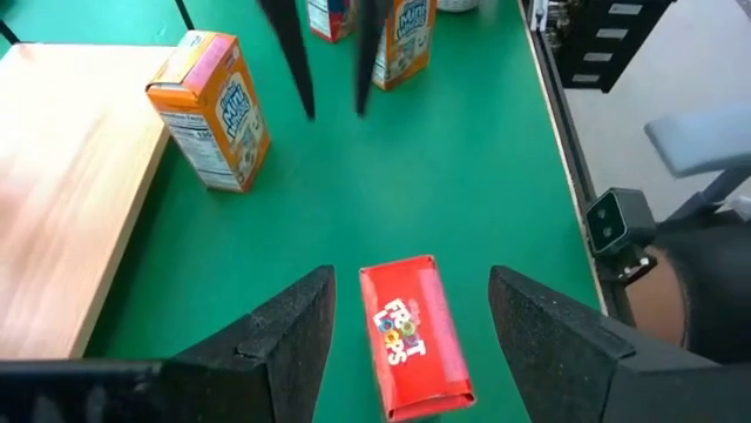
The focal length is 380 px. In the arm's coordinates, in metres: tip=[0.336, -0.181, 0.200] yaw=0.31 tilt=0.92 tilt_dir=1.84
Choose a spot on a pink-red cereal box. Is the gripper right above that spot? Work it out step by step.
Pink-red cereal box: at (410, 335)
Spot straight below the gripper: (392, 349)
Gap right in the picture ≈ 0.008 m
Gap up in the picture ≈ 0.006 m
Picture right, in the arm's axes = (cos(yaw), sin(yaw)) = (cos(0.31), sin(0.31)) = (0.952, 0.305)
Picture up, in the arm's axes = (-sin(yaw), cos(yaw)) = (-0.305, 0.952)
Move = gap right × picture right + gap up × picture up = 0.008 × (0.952, 0.305) + 0.006 × (-0.305, 0.952) = (0.006, 0.008) m
Target = tip + move = (0.336, -0.181) + (0.006, 0.008) = (0.342, -0.173) m
Length of the move = √(0.006² + 0.008²) = 0.010 m
Lined up (within 0.02 m)? 0.010 < 0.02, so yes
